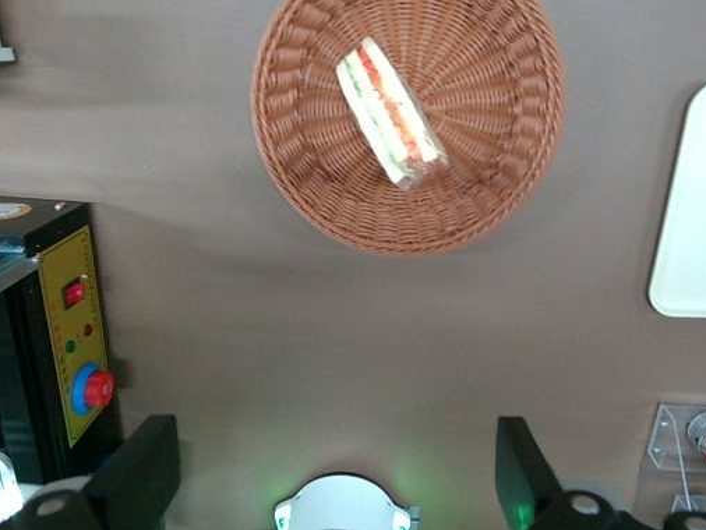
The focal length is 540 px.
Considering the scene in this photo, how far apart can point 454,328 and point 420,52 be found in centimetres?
31.7

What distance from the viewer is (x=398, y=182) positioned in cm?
45.4

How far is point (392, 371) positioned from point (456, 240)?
213mm

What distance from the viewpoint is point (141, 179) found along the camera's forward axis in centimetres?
61.0

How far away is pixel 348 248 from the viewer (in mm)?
621

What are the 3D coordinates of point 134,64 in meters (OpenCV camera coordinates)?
(-0.224, -0.207, 0.563)

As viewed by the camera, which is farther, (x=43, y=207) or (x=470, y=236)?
(x=43, y=207)

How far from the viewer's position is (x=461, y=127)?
1.783 ft

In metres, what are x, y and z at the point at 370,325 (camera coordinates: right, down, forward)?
(0.022, 0.073, 0.657)

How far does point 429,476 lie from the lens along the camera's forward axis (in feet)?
2.423

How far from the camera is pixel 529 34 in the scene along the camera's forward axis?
47.6cm

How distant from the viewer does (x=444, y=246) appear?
552mm

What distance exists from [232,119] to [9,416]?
1.250 feet

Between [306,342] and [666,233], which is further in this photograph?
[306,342]

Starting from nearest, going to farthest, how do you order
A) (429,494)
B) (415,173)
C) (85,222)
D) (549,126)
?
(415,173)
(549,126)
(85,222)
(429,494)

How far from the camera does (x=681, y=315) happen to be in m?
0.613

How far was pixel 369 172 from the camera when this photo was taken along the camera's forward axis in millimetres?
573

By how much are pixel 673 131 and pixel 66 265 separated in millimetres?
650

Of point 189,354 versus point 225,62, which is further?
point 189,354

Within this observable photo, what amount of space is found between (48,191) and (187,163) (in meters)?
0.167

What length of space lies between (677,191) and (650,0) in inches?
7.78

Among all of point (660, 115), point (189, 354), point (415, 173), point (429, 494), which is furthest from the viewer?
point (429, 494)

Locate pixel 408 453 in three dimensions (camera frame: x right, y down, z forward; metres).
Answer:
(0.075, 0.253, 0.727)
